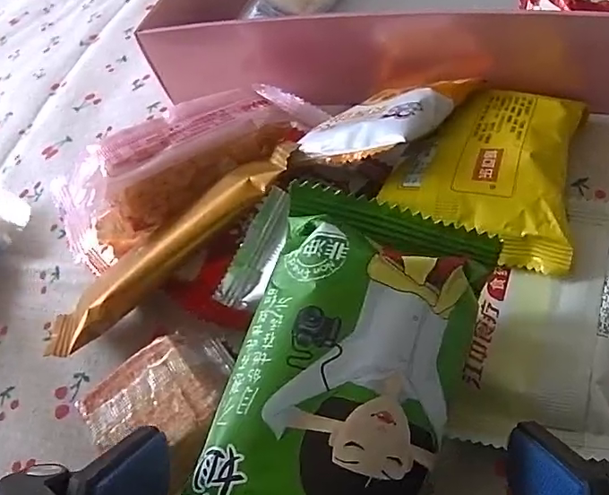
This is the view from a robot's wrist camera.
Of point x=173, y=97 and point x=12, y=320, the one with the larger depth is point x=173, y=97.
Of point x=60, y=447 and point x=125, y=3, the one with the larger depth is point x=125, y=3.
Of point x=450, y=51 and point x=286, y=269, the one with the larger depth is point x=450, y=51.
